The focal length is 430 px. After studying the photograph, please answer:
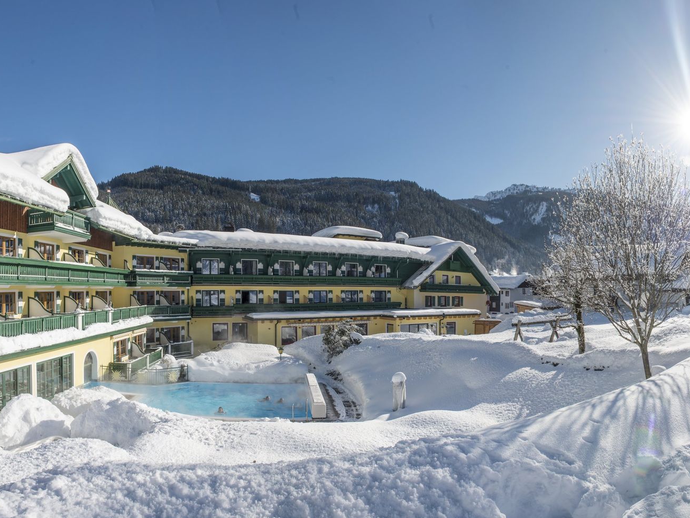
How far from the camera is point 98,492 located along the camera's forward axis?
504 cm

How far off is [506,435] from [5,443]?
42.0 feet

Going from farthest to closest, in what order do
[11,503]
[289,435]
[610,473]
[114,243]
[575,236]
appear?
[114,243], [575,236], [289,435], [610,473], [11,503]

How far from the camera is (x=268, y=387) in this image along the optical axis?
873 inches

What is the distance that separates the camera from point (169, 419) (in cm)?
1144

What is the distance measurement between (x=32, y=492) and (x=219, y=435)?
6160mm

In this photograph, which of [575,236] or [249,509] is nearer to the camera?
[249,509]

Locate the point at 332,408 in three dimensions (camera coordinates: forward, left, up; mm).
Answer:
(17908, 492, -6215)

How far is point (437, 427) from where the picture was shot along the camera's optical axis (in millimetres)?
11719

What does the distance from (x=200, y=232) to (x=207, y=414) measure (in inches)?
747

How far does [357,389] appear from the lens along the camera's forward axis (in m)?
20.1

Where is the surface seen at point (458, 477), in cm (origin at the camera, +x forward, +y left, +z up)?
(522, -139, -268)

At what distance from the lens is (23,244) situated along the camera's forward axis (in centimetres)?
1942

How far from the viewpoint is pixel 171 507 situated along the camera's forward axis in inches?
191

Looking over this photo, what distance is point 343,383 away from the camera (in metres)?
22.3

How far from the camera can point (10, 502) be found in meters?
4.60

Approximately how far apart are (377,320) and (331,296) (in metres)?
4.38

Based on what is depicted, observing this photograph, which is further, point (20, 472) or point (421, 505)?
point (20, 472)

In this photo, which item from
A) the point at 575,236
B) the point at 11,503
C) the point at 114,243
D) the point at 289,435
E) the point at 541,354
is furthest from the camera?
the point at 114,243

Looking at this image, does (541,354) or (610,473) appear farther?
(541,354)

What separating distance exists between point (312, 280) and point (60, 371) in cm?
1980

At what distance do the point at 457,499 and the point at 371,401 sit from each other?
12975 millimetres

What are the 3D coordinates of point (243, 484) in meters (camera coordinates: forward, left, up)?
(5.21, 1.21, -2.71)
